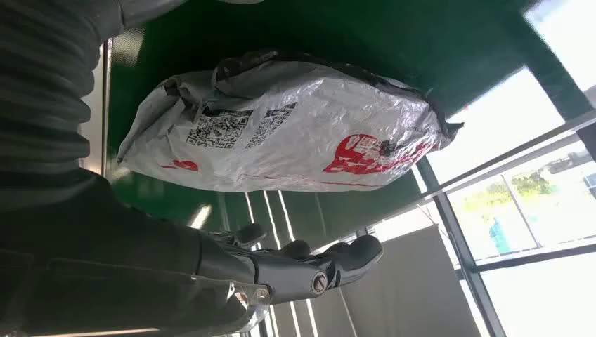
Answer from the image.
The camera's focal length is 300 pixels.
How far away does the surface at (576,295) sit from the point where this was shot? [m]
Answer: About 2.01 metres.
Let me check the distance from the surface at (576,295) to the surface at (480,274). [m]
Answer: About 0.61 metres.
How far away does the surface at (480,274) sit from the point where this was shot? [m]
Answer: About 2.53 metres.
